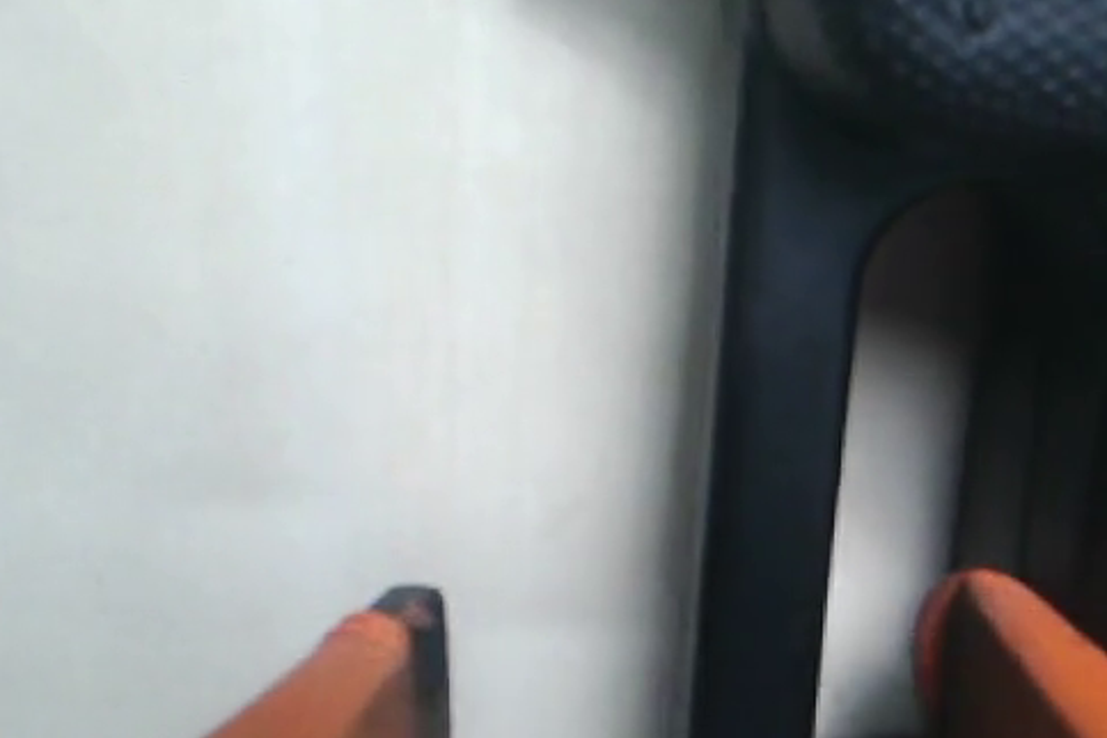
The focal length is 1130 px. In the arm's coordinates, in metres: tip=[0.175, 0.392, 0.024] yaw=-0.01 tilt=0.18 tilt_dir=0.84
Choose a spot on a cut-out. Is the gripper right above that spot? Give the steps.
Cut-out: at (901, 434)
Going straight down, the gripper lands at: (709, 665)
Gap right in the image ≈ 0.030 m
Gap up in the image ≈ 0.016 m
Image right, in the arm's axes = (cos(yaw), sin(yaw)) = (cos(-0.01), sin(-0.01)) = (1.000, -0.010)
Image up, in the arm's axes = (-sin(yaw), cos(yaw)) = (0.010, 1.000)
Move = gap right × image right + gap up × image up = 0.030 × (1.000, -0.010) + 0.016 × (0.010, 1.000) = (0.030, 0.016) m
Goal = tip + move = (0.175, 0.392) + (0.030, 0.016) = (0.205, 0.408) m
Distance to move = √(0.030² + 0.016²) = 0.034 m
Lined up (within 0.02 m)? 0.034 ≥ 0.02, so no
